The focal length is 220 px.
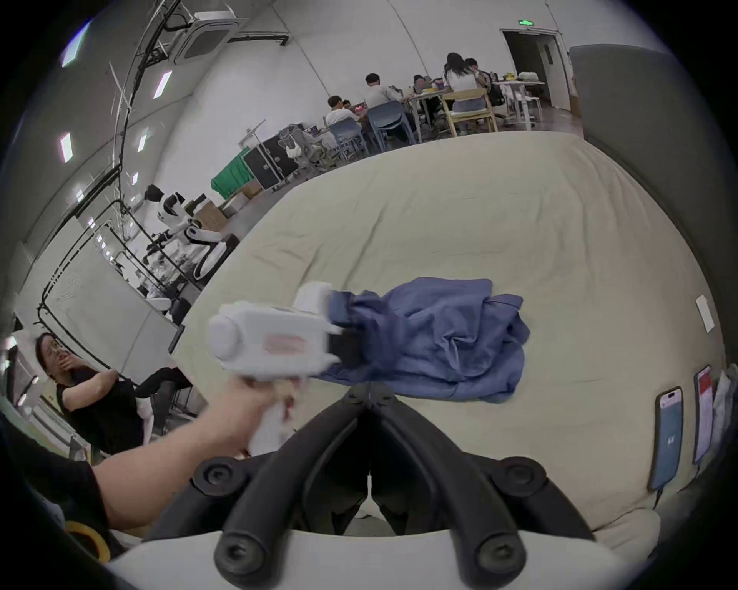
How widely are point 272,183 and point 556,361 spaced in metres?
5.989

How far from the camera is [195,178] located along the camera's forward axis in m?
5.950

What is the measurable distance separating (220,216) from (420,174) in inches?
286.11

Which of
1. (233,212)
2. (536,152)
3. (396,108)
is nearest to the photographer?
(536,152)

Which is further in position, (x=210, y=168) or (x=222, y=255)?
(x=210, y=168)

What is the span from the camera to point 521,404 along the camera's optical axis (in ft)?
0.684

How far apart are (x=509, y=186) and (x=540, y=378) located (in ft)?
1.730

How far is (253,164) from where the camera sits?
431.7 cm

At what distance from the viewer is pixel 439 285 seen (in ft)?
1.136

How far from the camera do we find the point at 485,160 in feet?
2.093

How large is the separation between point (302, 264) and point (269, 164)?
520.0 cm

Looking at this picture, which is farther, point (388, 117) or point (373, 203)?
point (388, 117)

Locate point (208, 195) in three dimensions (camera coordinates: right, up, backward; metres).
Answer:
(-6.522, 4.088, -6.753)

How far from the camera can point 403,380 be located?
28.9 centimetres

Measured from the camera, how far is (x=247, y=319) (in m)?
0.167

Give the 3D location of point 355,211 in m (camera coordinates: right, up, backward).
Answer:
(-0.047, 0.291, -0.724)

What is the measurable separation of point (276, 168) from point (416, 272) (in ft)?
18.268

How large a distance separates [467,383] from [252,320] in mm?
253

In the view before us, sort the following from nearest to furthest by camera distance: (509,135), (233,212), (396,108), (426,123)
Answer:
(509,135), (396,108), (426,123), (233,212)

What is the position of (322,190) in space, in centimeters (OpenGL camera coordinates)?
(-25.5, 57.8, -110.2)

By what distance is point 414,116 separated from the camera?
248.2cm

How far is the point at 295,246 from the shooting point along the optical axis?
0.749 m

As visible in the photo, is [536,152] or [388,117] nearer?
[536,152]
